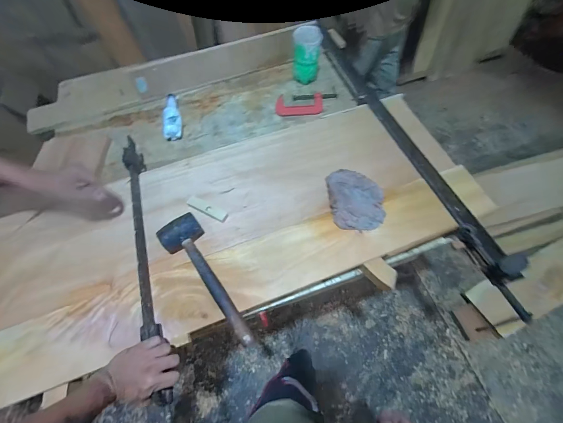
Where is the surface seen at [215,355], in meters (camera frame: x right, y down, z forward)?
(-0.317, 0.688, 1.280)

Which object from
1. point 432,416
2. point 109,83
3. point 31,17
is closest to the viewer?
point 109,83

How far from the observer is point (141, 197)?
2.375ft

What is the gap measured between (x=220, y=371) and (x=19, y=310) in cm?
89.9

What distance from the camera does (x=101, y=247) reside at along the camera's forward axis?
66.0 centimetres

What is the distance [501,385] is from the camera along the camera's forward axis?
3.975ft

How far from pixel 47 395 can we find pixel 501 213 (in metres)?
1.911

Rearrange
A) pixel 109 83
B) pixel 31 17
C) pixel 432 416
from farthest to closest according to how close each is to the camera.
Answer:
pixel 31 17
pixel 432 416
pixel 109 83

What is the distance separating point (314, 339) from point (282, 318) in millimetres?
182

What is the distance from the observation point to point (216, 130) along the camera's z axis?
908 millimetres

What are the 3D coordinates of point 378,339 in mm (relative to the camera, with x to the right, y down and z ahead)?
(474, 623, 1303)

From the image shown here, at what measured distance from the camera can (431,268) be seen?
1.444 metres

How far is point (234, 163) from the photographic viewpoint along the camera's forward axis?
777 mm

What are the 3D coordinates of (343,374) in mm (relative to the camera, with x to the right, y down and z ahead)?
(289, 755, 1240)

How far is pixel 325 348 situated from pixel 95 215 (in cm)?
112.6

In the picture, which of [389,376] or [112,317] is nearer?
[112,317]

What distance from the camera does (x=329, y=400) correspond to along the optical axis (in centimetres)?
119.7

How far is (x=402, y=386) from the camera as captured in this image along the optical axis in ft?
3.974

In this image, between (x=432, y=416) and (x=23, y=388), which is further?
(x=432, y=416)

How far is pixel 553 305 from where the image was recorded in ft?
4.256

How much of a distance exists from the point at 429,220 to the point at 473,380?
3.478 ft

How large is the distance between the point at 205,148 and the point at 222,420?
1.156 meters

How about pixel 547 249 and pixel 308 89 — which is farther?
pixel 547 249
